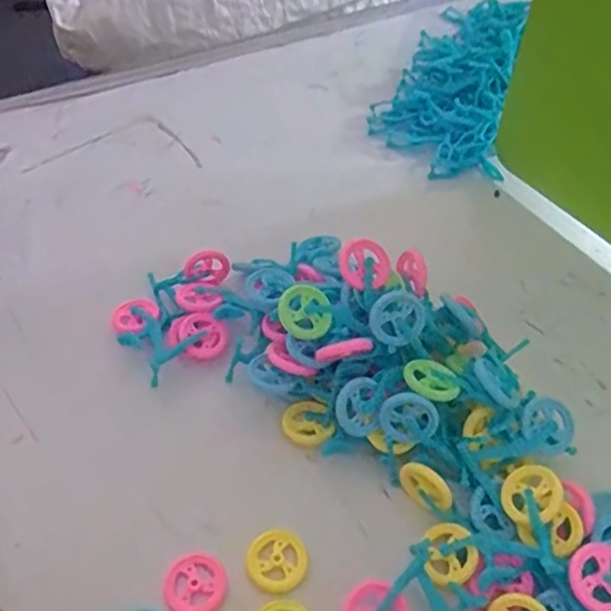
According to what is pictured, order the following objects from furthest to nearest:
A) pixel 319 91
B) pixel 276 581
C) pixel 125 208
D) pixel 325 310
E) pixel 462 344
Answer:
pixel 319 91
pixel 125 208
pixel 462 344
pixel 325 310
pixel 276 581

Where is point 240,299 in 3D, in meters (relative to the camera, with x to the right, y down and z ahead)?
(-0.041, -0.004, 0.413)

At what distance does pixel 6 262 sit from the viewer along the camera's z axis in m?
0.459

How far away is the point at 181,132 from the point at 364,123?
15.6 centimetres

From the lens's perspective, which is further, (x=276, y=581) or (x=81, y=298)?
(x=81, y=298)

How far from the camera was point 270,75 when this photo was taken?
1.997 ft

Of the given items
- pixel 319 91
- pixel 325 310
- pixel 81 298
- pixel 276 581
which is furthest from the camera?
pixel 319 91

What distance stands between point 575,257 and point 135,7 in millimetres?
459

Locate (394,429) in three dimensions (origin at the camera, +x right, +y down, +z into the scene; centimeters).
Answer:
(4.6, 6.4, 34.2)

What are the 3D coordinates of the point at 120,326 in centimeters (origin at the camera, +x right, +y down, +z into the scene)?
(-11.4, 1.3, 40.9)

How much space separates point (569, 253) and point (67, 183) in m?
0.378

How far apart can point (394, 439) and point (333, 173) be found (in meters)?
0.252

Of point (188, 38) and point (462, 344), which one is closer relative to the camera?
point (462, 344)

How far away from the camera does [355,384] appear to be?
0.339m

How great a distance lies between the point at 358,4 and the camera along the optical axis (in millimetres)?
699

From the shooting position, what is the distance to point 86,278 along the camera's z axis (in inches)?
17.88

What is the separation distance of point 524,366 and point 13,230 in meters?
0.365

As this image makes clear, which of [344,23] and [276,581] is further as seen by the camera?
[344,23]

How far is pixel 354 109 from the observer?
592 millimetres

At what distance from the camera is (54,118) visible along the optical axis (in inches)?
22.44

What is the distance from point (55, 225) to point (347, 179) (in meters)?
0.222

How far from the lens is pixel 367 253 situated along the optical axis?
36.1 centimetres

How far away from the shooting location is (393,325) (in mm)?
350
